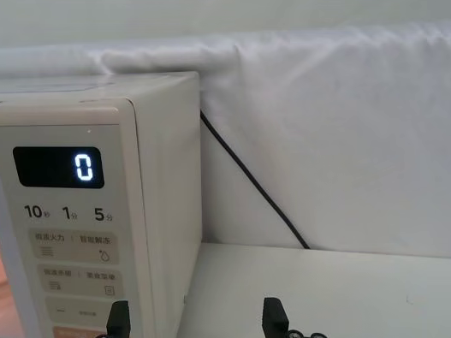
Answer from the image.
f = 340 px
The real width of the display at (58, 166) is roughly 2.4 centimeters.
